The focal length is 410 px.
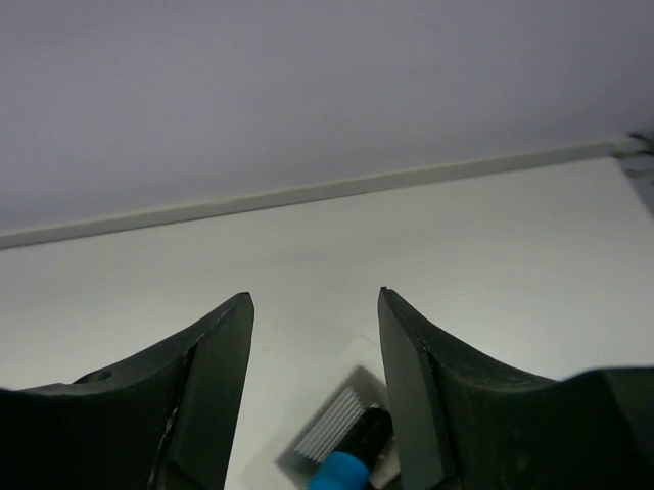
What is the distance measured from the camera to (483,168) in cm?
47.9

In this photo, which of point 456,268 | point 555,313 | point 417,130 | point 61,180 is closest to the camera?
point 555,313

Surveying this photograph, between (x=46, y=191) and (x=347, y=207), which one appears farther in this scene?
(x=46, y=191)

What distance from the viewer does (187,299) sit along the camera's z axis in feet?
1.45

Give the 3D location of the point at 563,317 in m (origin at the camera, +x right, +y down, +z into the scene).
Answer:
(0.210, 0.063, 0.359)

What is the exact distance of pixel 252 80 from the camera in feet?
1.34

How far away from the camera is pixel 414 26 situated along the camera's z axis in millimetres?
371

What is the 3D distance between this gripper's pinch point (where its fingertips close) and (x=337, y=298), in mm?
263

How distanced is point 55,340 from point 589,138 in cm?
66.1

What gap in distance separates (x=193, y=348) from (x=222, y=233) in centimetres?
41.1

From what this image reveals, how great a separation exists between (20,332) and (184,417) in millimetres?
503

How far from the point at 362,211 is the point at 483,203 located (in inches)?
5.33

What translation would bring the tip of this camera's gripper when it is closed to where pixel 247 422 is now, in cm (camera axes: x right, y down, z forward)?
(-6.7, 13.5, 20.6)

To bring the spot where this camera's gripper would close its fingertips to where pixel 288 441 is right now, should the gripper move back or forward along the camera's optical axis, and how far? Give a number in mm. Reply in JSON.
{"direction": "forward", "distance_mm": 74}

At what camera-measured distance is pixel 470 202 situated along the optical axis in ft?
1.48

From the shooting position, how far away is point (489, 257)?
407 mm

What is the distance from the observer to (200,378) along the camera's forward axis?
0.09 meters

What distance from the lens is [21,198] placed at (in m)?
0.53

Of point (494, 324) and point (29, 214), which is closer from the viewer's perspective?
point (494, 324)

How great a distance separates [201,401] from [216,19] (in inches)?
14.62

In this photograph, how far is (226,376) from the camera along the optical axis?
0.345 feet

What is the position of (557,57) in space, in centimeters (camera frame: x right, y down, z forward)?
(22.9, -19.1, 40.0)

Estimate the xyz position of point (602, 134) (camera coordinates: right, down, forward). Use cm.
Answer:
(33.0, -13.7, 48.2)

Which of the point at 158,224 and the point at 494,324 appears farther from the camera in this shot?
the point at 158,224

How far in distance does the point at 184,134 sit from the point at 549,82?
15.82 inches

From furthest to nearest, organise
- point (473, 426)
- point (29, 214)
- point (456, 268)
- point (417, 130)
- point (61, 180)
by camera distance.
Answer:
point (29, 214), point (61, 180), point (417, 130), point (456, 268), point (473, 426)

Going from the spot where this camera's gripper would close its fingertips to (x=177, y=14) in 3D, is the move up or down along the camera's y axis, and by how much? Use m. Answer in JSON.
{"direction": "up", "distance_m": 0.227}
